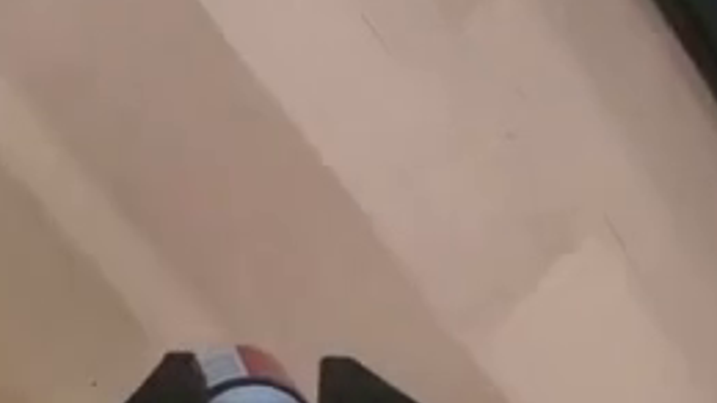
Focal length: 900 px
Input: How much distance lies between the spot at (42, 75) and the spot at (508, 73), point to point? Use inches. No need to be exact.
Output: about 5 inches
Input: Which has the larger depth value, the spot at (547, 197) or the spot at (205, 70)?
Output: the spot at (547, 197)
Input: So how far away from us is the spot at (508, 73) in this picture? Use inches. No need to be exact.
Output: about 9 inches
